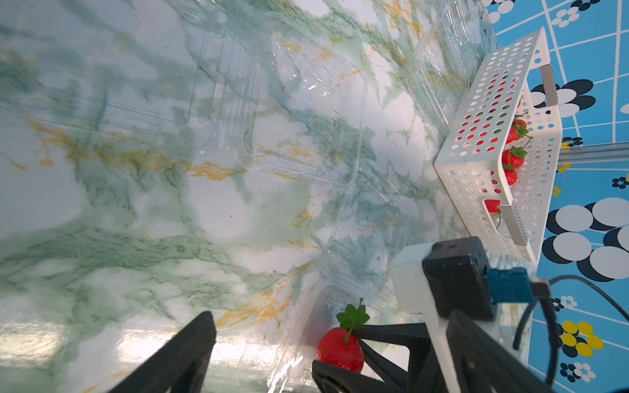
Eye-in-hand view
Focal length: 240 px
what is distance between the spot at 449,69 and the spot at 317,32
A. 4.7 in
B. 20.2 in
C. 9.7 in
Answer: C
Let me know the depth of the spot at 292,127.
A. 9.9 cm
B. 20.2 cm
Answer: B
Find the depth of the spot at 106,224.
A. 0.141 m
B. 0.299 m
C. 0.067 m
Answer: A
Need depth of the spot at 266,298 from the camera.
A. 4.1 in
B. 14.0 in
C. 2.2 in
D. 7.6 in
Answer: D
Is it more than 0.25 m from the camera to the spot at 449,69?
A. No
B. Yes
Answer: B
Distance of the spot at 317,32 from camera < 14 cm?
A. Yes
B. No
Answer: B
